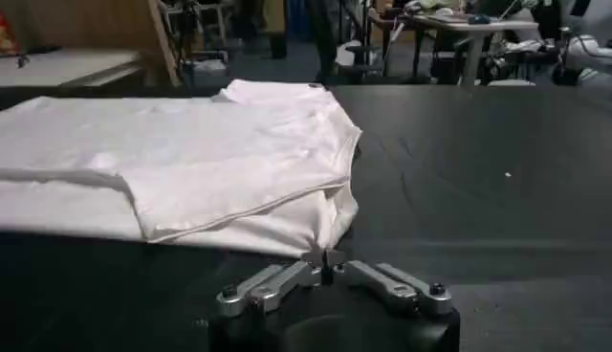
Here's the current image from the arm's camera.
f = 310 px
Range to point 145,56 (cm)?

Approximately 115.7 centimetres.

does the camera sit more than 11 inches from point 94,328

No.

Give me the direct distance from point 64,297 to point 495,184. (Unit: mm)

~372 millimetres

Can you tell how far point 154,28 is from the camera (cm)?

Roughly 103.2 centimetres.

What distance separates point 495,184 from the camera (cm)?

I'd estimate 30.8 centimetres.

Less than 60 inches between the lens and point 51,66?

Yes.

